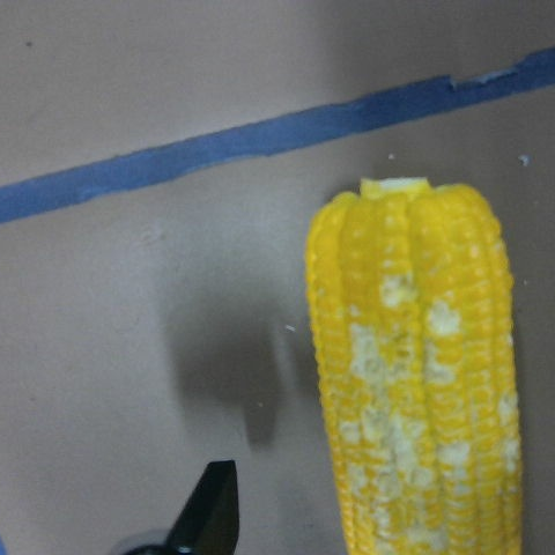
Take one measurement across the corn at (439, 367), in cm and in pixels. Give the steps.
Actual size ≈ 4.7 cm
Opposite edges: (319, 373), (513, 364)
Size in pixels = sqrt((513 - 319)^2 + (373 - 364)^2) = 194 px
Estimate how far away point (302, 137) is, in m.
0.154
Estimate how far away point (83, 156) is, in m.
0.152
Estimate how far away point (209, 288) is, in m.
0.161
